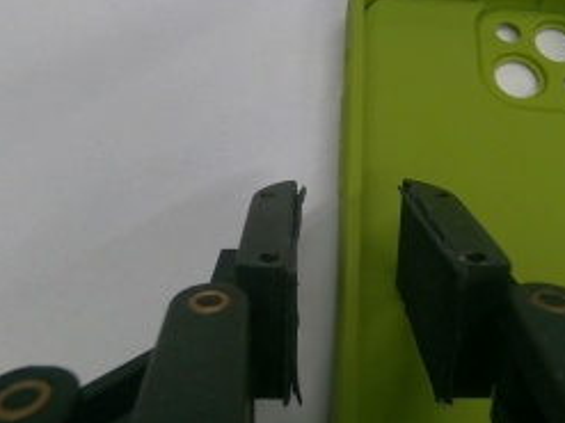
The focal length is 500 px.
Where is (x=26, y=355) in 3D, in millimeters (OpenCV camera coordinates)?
(-54, 30, 107)

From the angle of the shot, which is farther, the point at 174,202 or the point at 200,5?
the point at 200,5

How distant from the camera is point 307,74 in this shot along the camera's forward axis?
13.2 cm

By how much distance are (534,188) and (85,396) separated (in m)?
0.108

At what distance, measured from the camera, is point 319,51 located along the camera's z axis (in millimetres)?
135

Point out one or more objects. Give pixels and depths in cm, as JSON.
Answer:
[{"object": "green phone case", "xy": [511, 229], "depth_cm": 11.6}]

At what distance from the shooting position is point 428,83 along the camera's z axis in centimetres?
13.0

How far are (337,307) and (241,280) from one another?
43mm

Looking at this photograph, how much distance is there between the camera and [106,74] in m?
0.132

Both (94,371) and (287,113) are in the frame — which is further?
(287,113)

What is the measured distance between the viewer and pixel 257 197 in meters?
0.094

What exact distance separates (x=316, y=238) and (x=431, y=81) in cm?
5.4

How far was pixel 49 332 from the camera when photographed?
109 millimetres

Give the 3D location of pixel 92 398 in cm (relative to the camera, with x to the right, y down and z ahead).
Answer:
(-2.3, 2.3, 6.3)

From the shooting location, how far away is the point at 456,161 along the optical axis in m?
0.123

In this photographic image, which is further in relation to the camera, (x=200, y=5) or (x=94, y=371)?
(x=200, y=5)

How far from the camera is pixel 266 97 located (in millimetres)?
129
